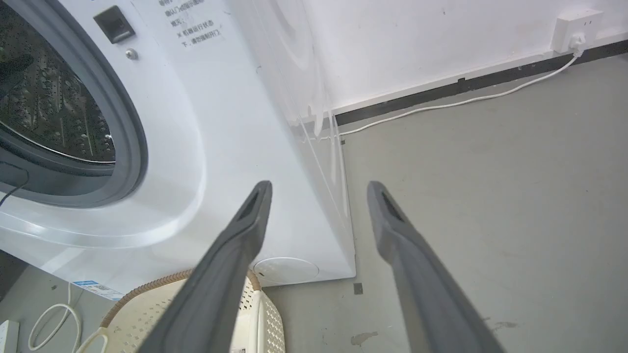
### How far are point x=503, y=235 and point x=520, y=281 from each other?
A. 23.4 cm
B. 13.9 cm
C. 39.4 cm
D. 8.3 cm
D. 8.3 cm

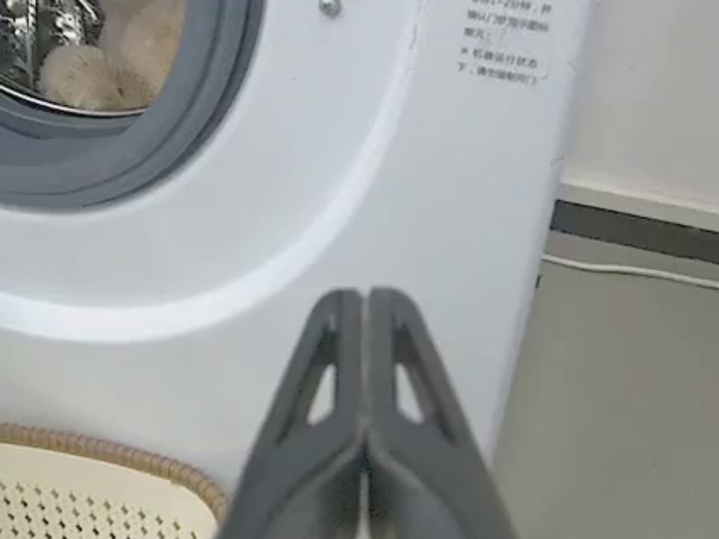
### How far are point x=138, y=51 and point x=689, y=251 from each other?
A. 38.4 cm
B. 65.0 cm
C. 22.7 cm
B. 65.0 cm

